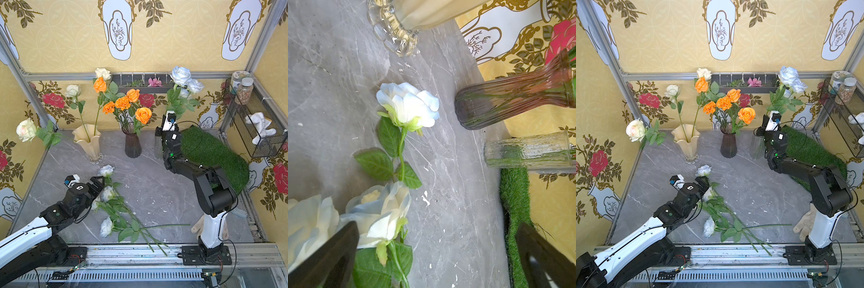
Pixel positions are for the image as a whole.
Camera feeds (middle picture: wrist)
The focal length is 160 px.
How far does the camera sit from the surface at 492,143?
Answer: 473 millimetres
How far away does the surface at 501,258 sit from the point where this was shot?
Answer: 479 millimetres
Can you tell how far the surface at 473,33 is from the camera?
Answer: 486 millimetres
Between the surface at 439,23 and the surface at 462,79, what's closest to the camera?
Answer: The surface at 439,23
